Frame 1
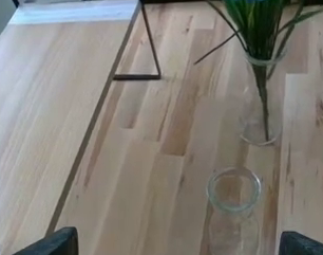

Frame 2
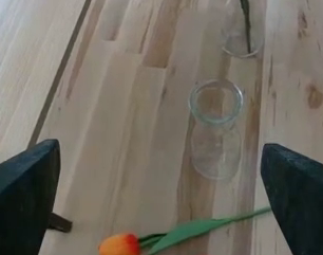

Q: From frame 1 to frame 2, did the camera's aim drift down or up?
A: down
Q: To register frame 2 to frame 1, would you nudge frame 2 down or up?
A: down
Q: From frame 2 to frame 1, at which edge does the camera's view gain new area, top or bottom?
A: top
